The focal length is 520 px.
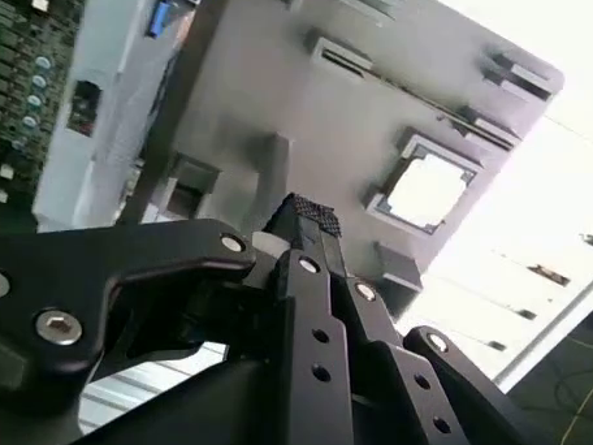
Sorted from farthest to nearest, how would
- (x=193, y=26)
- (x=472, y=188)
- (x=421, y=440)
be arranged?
(x=472, y=188) > (x=193, y=26) > (x=421, y=440)

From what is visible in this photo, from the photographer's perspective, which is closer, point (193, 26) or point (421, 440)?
point (421, 440)

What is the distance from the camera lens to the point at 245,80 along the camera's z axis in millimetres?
336

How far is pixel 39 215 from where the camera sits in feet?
0.673

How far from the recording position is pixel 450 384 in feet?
0.365

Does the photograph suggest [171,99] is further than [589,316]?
No

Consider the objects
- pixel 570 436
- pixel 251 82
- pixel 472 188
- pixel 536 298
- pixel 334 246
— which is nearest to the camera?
pixel 334 246

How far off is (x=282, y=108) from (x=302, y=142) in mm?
27

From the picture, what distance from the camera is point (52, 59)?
321 mm

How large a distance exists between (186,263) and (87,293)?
0.078 feet

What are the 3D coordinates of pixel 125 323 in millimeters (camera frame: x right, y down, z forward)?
(-33, 19, 96)

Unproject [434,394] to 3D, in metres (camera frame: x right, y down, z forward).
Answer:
(0.025, 0.032, 0.094)

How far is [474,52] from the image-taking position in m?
0.331

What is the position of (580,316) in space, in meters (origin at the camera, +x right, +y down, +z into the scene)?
(0.235, 0.079, 0.433)

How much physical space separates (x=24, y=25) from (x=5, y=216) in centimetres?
13.1

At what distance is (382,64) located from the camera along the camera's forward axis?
0.333 m

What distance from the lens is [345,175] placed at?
0.368m

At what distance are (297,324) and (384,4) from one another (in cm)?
25.8

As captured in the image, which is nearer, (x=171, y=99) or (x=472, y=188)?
(x=171, y=99)

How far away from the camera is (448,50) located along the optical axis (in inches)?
12.99

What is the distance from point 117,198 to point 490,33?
25.2cm

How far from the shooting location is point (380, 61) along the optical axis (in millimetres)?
332

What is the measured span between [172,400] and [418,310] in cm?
38.1
